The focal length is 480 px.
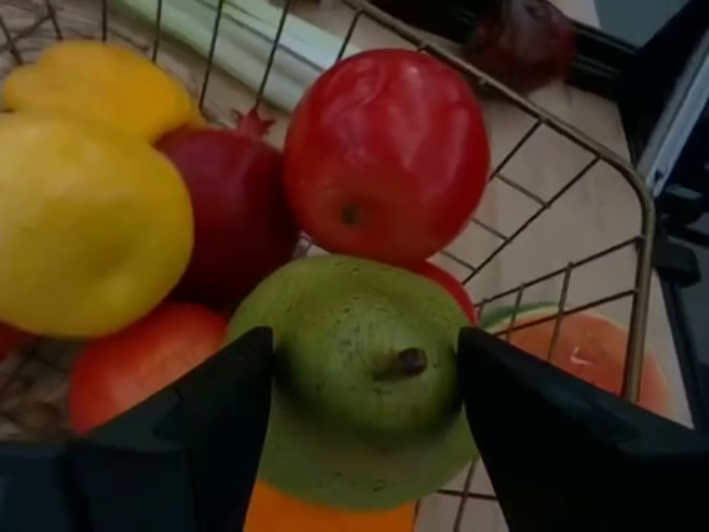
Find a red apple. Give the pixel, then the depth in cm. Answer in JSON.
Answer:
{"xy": [389, 155], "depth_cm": 15.9}

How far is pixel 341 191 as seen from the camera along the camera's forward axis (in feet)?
0.54

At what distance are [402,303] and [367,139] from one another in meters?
0.07

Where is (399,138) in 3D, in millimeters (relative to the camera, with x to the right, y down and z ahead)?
(15, -42, 159)

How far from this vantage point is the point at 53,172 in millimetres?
123

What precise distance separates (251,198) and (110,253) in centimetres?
7.0

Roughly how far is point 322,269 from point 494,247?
25.8cm

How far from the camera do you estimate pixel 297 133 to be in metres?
0.17

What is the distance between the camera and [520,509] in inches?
3.21

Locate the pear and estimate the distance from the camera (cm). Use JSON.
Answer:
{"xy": [356, 376], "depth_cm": 9.3}

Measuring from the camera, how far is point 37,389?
0.671 feet

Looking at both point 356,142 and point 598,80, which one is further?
point 598,80

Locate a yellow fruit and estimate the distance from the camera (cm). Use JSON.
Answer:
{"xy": [53, 222], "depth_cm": 12.4}

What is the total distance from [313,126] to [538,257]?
25.3 centimetres

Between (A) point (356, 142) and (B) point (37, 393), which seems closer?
(A) point (356, 142)

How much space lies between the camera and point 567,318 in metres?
0.29

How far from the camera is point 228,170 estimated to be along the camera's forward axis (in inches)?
7.50

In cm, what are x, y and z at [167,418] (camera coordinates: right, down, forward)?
(-2.5, 2.1, 6.3)

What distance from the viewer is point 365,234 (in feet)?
0.57

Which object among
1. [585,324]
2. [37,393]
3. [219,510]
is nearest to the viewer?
[219,510]
